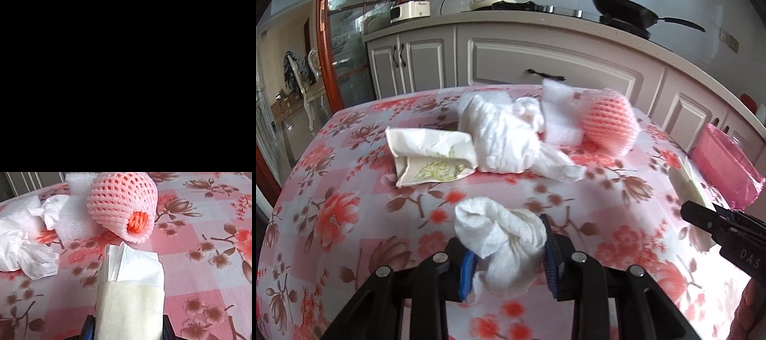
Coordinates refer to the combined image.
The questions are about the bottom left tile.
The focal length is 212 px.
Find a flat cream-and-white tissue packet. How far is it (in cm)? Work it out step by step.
Position in the image: (130, 318)
Edges: (95, 326), (162, 326)
Apparent size = 162 − 95 = 67 px
True size ≈ 3.5 cm
Depth = focal length × true size / apparent size = 212 × 3.5 / 67 = 11.1 cm
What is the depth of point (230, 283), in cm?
18.7
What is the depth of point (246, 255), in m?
0.208
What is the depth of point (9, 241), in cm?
22.5
